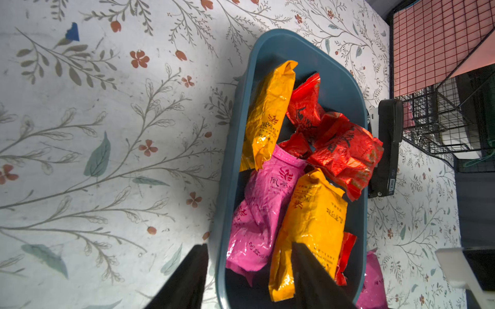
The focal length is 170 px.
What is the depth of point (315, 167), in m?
0.174
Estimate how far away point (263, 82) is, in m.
0.173
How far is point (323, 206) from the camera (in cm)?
15.3
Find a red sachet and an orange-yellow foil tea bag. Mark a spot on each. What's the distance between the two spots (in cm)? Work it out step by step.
Red sachet: at (296, 146), depth ≈ 19.9 cm
Orange-yellow foil tea bag: at (267, 112), depth ≈ 15.2 cm
Offset in the image plane ≈ 4.7 cm
Depth offset = 19.9 - 15.2 = 4.7 cm
Straight-line distance = √(offset in the image plane² + depth offset²) = √(4.7² + 4.7²) = 6.6 cm
